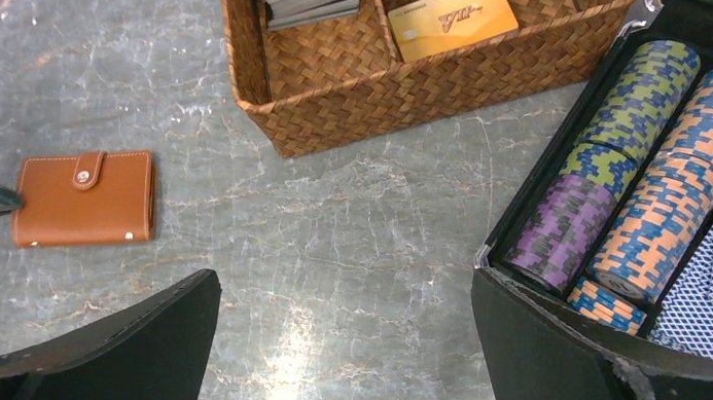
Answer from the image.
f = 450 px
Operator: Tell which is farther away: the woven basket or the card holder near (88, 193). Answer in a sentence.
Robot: As for the woven basket and the card holder near (88, 193), the farther away is the card holder.
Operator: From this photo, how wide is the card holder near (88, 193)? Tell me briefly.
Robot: For the card holder near (88, 193), the width is 10.4 centimeters.
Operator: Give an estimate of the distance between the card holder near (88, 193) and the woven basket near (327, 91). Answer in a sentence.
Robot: The card holder near (88, 193) and the woven basket near (327, 91) sit about 22.2 centimeters from each other.
